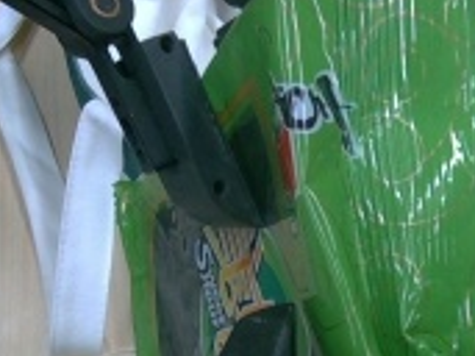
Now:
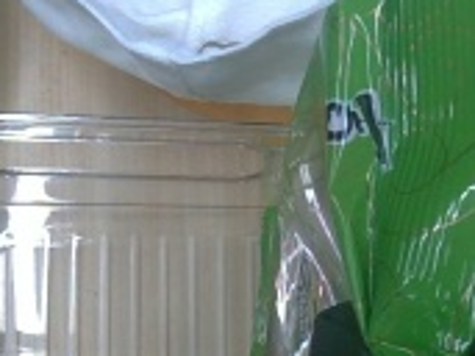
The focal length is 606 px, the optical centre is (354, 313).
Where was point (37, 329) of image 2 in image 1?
out of view
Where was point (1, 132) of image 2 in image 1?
hidden
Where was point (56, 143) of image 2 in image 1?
hidden
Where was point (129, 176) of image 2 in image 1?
hidden
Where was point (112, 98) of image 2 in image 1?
hidden
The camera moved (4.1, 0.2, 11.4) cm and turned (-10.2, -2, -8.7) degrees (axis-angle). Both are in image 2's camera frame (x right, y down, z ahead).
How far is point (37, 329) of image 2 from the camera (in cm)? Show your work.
In image 1: out of view, so can't triangulate
Depth: about 21.1 cm
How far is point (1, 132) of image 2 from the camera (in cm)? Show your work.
In image 1: hidden, so can't triangulate
Depth: about 21.5 cm
